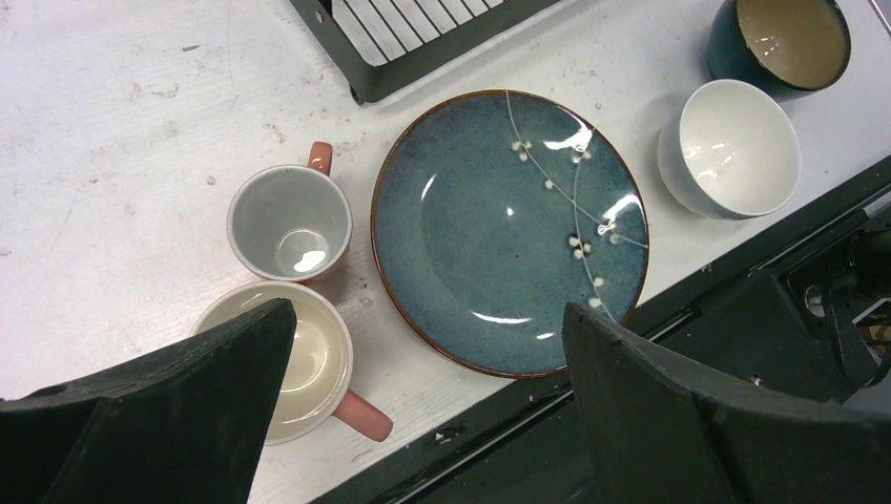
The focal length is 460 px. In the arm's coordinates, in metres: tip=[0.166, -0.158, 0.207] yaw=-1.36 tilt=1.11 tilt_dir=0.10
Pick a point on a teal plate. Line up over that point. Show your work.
Teal plate: pixel (509, 219)
Where the gripper would land: (377, 333)
Gap right in the image ≈ 0.093 m
Gap up in the image ≈ 0.086 m
Image right, in the arm's axes = (cos(yaw), sin(yaw)) = (cos(-1.36), sin(-1.36)) = (0.209, -0.978)
Image up, in the arm's axes = (-sin(yaw), cos(yaw)) = (0.978, 0.209)
Move = gap right * image right + gap up * image up = 0.093 * (0.209, -0.978) + 0.086 * (0.978, 0.209) = (0.104, -0.073) m
New position = tip + move = (0.166, -0.158) + (0.104, -0.073) = (0.270, -0.231) m
Distance to move = sqrt(0.104^2 + (-0.073)^2) = 0.127 m
Lined up before moving (within 0.02 m)? 0.127 >= 0.02, so no
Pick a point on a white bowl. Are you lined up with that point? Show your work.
White bowl: pixel (728, 142)
Where the gripper would land: (377, 333)
Gap right in the image ≈ 0.305 m
Gap up in the image ≈ 0.176 m
Image right, in the arm's axes = (cos(yaw), sin(yaw)) = (cos(-1.36), sin(-1.36)) = (0.209, -0.978)
Image up, in the arm's axes = (-sin(yaw), cos(yaw)) = (0.978, 0.209)
Move = gap right * image right + gap up * image up = 0.305 * (0.209, -0.978) + 0.176 * (0.978, 0.209) = (0.236, -0.262) m
New position = tip + move = (0.166, -0.158) + (0.236, -0.262) = (0.402, -0.420) m
Distance to move = sqrt(0.236^2 + (-0.262)^2) = 0.353 m
Lined up (within 0.02 m)? 0.353 >= 0.02, so no
